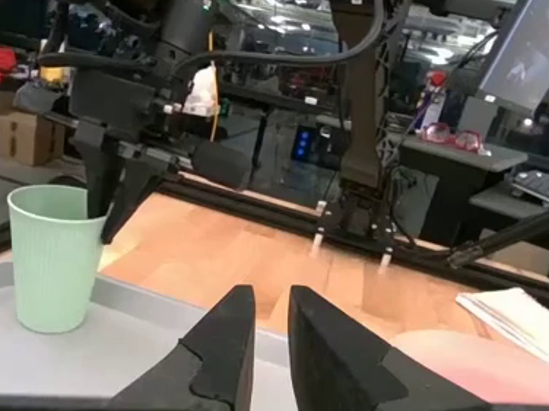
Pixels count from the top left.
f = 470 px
(1) Depth estimate for the spot at <283, 274>, please. I need it in inches. Leave out the unit.
Solution: 24.6
(2) Could you tell me how far apart the spot at <384, 270> and the spot at <526, 169> really are (inches)? Leave out the unit.
Solution: 36.5
(3) From the camera, how far is the spot at <384, 270> (inches)? Leave out the unit.
Solution: 28.9
(4) Is the distance from the camera to the spot at <470, 216> greater than the distance to the spot at <361, 340>? Write 1 for yes and 0 for no.
Solution: 1
